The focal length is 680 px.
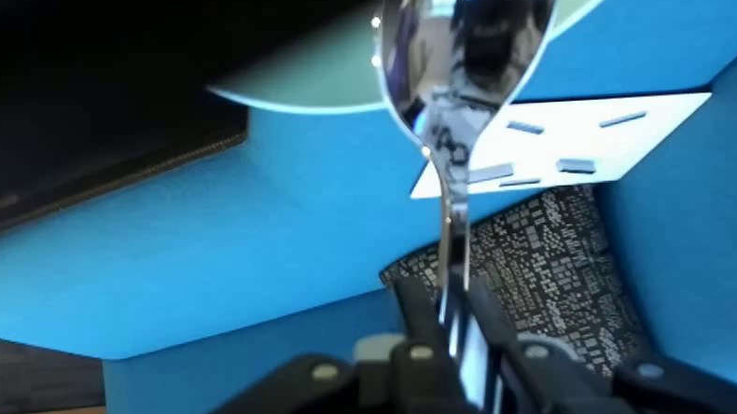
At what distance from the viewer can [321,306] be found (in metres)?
1.28

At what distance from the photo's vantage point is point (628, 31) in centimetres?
68.9

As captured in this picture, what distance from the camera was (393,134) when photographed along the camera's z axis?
0.83 meters

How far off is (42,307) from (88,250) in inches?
8.13

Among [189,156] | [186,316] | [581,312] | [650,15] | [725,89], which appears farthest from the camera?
[186,316]

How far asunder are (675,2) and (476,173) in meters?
0.30

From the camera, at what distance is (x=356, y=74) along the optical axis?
25.1 centimetres

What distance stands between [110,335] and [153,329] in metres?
0.08

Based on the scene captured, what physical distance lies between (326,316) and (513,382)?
115.3 centimetres

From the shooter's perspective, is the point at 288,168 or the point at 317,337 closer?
the point at 288,168

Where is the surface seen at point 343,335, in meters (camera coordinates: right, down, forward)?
(-0.046, 0.235, 1.240)

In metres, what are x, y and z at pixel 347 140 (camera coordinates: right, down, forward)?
(-0.027, -0.080, 0.839)

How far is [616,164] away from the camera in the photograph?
938 millimetres

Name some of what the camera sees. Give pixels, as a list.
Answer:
- silver spoon [469, 32]

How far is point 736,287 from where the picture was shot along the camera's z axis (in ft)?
2.76

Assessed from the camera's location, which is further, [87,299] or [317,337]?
[317,337]

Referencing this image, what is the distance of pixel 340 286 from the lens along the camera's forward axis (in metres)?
1.24

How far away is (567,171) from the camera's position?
0.93 metres
